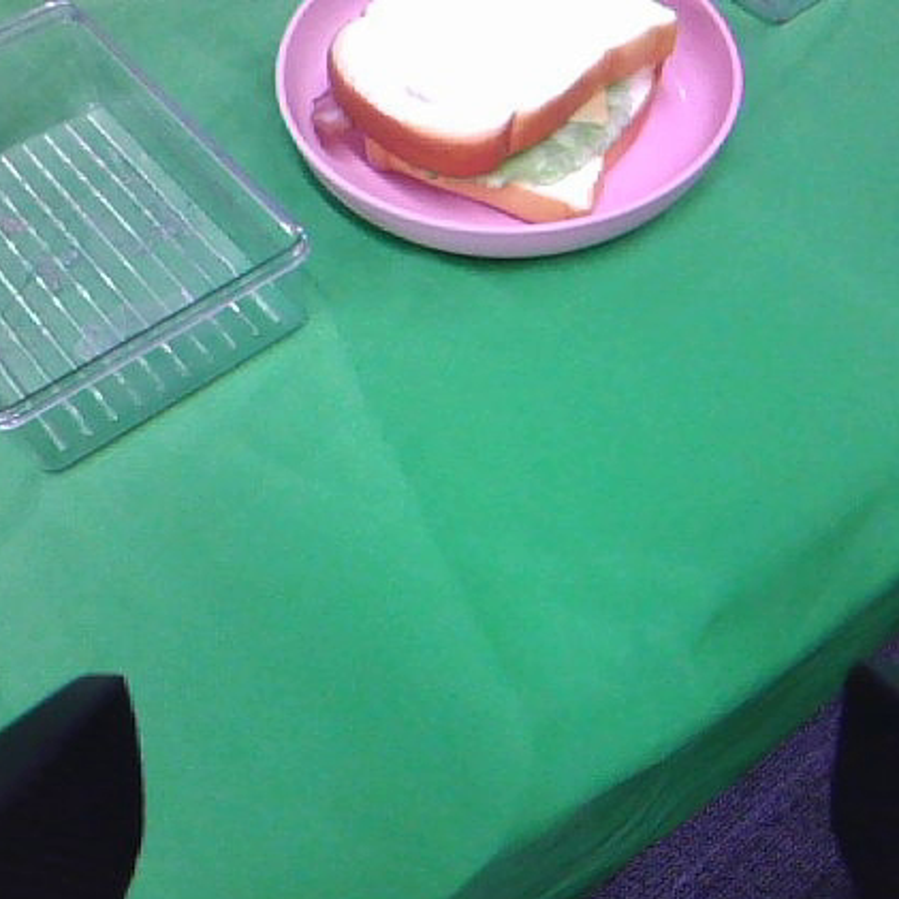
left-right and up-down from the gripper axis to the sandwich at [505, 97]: 0.5 in right, 2.4 in up.
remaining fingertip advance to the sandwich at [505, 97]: 14.2 in.
